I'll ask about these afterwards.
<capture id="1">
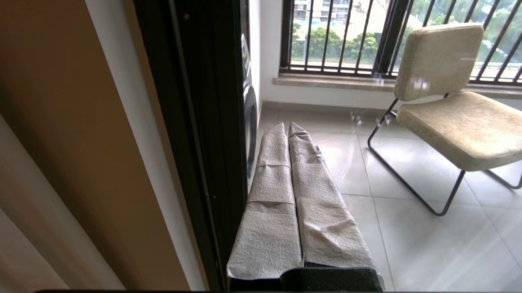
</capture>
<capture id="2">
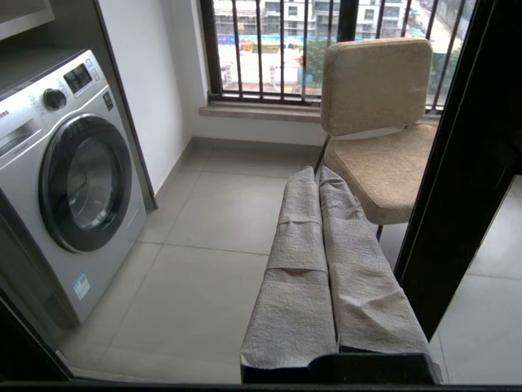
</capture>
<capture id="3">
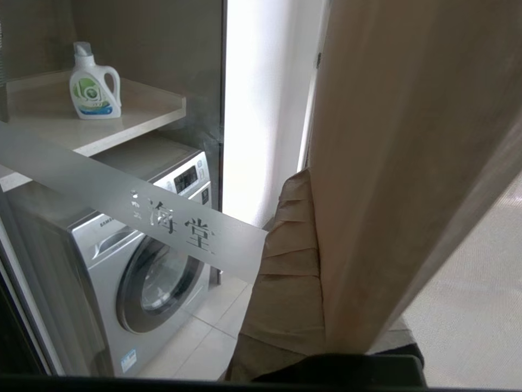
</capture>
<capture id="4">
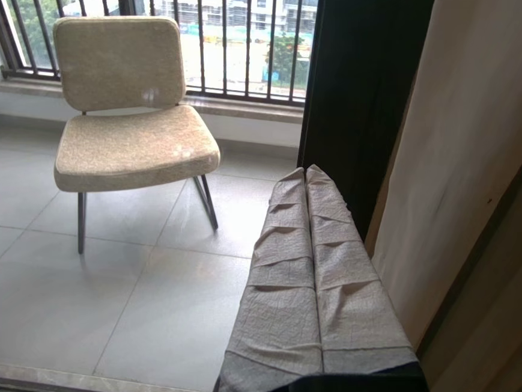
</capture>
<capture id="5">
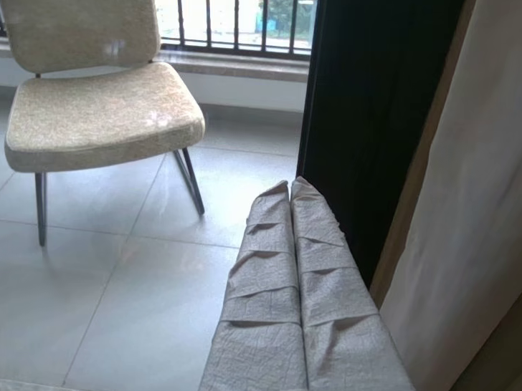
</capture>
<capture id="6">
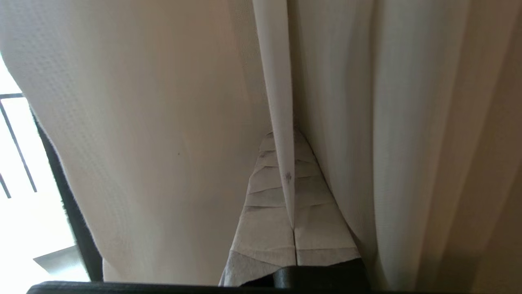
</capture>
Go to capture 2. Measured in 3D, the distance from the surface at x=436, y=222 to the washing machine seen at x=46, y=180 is 3.5 feet.
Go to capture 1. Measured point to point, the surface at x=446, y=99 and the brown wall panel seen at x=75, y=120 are 6.1 feet apart.
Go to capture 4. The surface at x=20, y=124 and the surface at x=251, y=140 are 4.5 feet apart.
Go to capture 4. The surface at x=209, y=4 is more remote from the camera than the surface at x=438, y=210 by 5.5 feet.
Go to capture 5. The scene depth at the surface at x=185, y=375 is 4.1 feet.
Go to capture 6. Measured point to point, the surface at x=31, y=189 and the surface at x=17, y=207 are 0.4 feet apart.
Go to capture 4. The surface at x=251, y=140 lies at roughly 7.3 feet from the camera.
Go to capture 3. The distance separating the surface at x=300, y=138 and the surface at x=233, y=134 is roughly 1.8 feet.
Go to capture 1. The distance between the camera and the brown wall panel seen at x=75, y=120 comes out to 1.2 feet.
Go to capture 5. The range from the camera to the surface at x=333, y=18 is 1.4 feet.
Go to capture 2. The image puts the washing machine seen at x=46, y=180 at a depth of 3.5 feet.
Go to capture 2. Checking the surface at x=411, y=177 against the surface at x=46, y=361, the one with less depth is the surface at x=46, y=361.
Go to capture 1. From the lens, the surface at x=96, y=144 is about 1.2 feet away.
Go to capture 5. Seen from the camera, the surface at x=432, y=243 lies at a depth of 1.1 feet.
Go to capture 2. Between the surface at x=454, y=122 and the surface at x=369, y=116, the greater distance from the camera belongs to the surface at x=369, y=116.
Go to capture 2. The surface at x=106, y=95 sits 4.3 feet from the camera.
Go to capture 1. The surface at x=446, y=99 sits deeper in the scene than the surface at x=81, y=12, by 4.5 feet.
